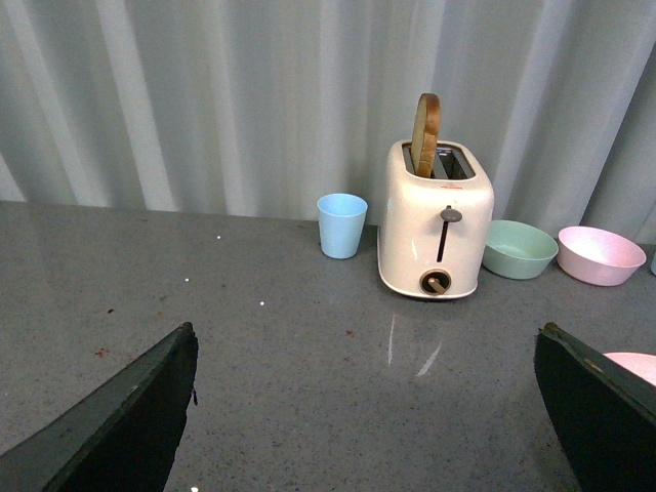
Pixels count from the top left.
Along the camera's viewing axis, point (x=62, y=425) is 65 millimetres out.
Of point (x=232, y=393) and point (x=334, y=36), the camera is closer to point (x=232, y=393).
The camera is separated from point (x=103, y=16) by 598 millimetres.
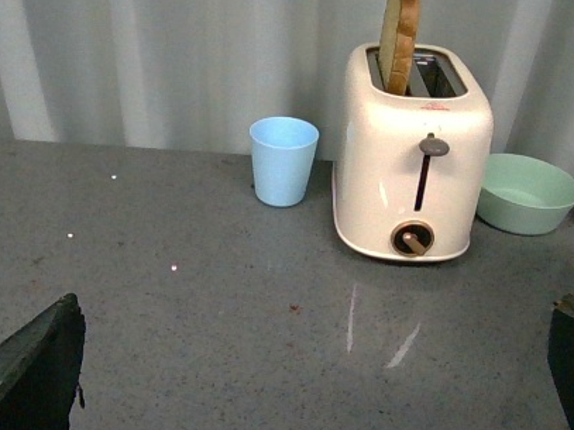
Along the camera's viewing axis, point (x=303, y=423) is 412 millimetres out.
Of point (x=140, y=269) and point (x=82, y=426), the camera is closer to point (x=82, y=426).
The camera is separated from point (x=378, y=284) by 550 millimetres.
